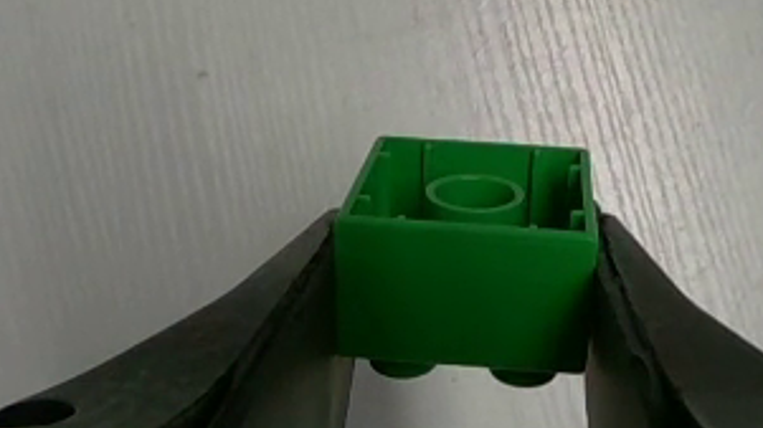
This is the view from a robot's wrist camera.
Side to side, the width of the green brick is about 0.033m.
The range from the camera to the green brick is 0.119m.
